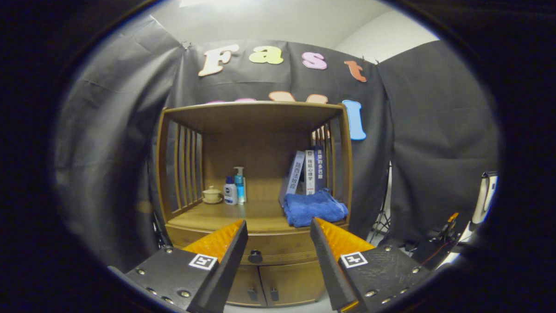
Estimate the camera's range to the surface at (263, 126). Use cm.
About 62.1 centimetres.

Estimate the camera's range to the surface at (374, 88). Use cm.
About 93.9 centimetres.

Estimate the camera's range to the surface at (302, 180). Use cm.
About 59.9 centimetres.

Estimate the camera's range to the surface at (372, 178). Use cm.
About 86.0 centimetres.

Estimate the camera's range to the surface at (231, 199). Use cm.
About 58.1 centimetres.

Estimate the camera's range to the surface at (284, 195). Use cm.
About 55.8 centimetres.

